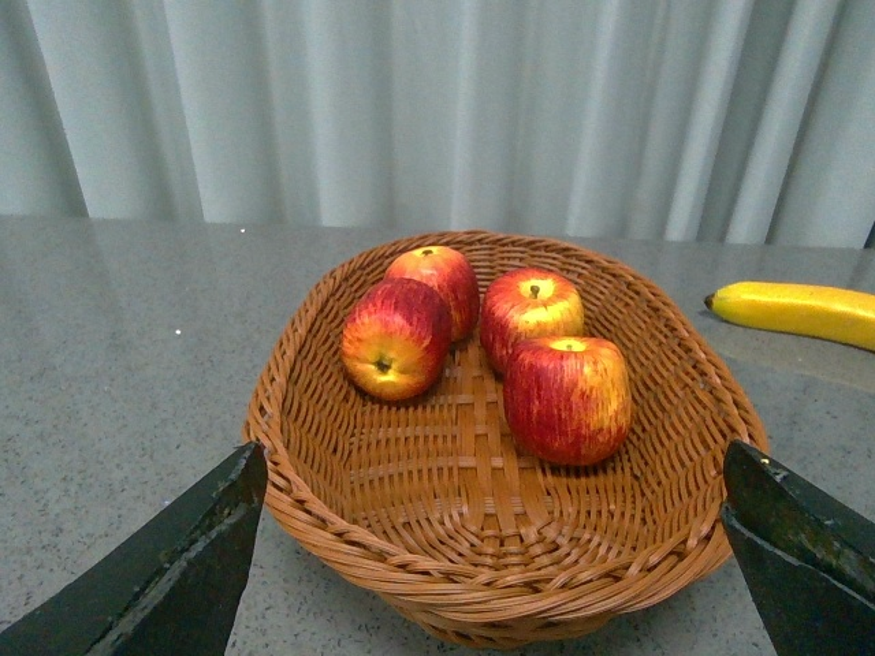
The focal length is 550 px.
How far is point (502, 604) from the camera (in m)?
0.164
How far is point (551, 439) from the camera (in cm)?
26.8
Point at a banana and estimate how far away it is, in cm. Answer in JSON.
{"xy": [812, 310], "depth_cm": 43.6}
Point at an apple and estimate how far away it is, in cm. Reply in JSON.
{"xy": [566, 392], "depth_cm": 26.1}
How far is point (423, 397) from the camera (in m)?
0.349
